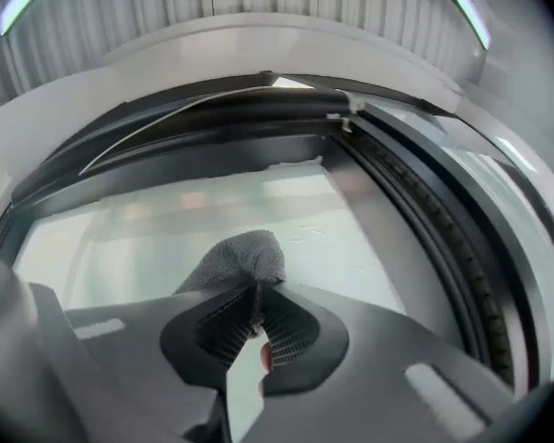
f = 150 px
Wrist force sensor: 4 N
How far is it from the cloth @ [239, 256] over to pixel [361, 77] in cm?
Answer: 145.7
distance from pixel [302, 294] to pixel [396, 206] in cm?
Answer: 13.0
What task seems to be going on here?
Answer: Wiping a shiny panel
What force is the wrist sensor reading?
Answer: The wrist force sensor reads 4 N.
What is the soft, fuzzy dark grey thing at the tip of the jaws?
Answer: It is a cloth.
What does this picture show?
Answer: A gripper with black ribbed jaws holds a grey cloth against a pale, shiny panel set in a dark frame.
